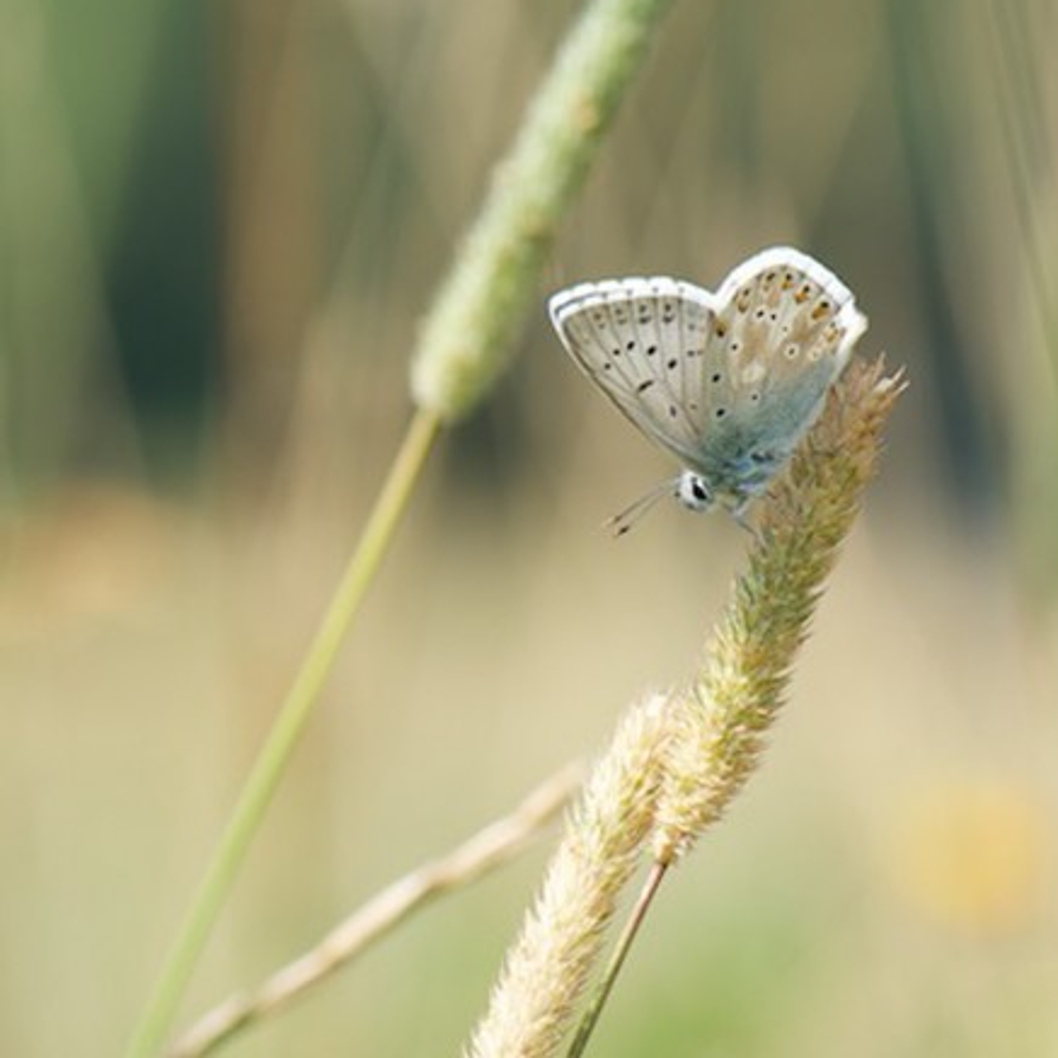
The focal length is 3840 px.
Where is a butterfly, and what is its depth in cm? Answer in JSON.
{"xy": [715, 366], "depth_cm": 27.8}
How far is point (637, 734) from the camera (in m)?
0.227
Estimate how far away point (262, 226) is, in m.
0.355
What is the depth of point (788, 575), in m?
0.230
